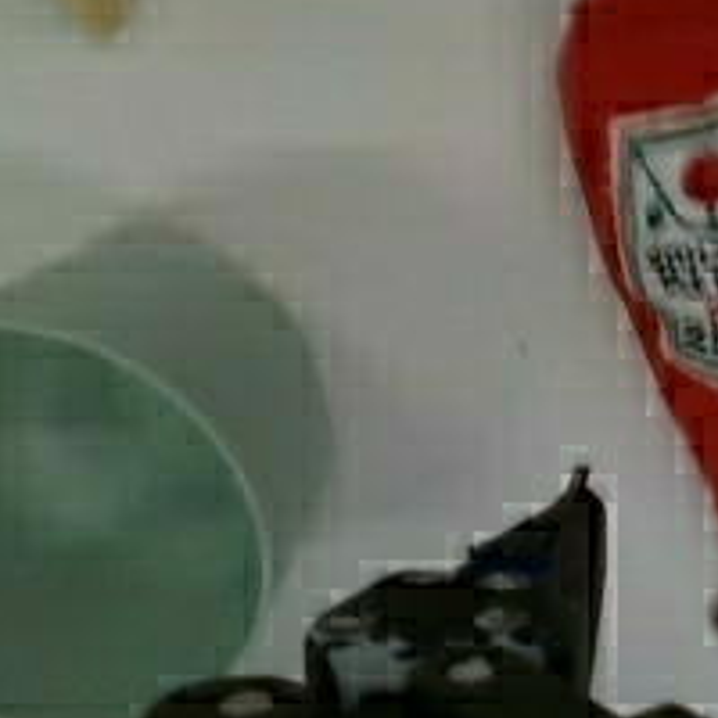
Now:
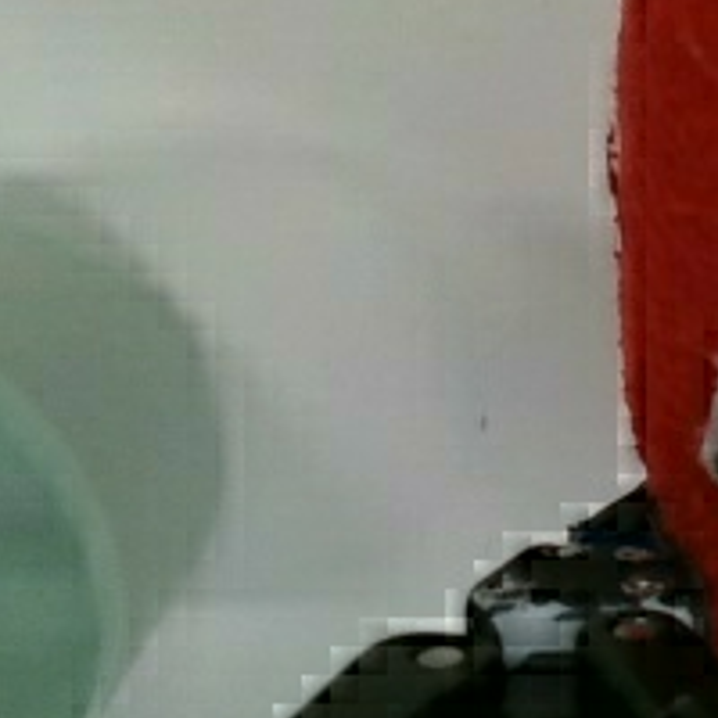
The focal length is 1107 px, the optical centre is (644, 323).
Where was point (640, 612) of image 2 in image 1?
on the gripper
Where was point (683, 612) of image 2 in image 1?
on the gripper
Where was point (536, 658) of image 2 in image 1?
moved
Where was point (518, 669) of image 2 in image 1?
on the gripper
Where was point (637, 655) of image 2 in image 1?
on the gripper
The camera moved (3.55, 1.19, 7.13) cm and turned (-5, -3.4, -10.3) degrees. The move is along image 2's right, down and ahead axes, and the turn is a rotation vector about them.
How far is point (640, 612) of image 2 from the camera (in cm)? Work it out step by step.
In image 1: it moves with the camera, so can't triangulate
Depth ≈ 11.4 cm
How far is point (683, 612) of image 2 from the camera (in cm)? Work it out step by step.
In image 1: it moves with the camera, so can't triangulate
Depth ≈ 11.8 cm
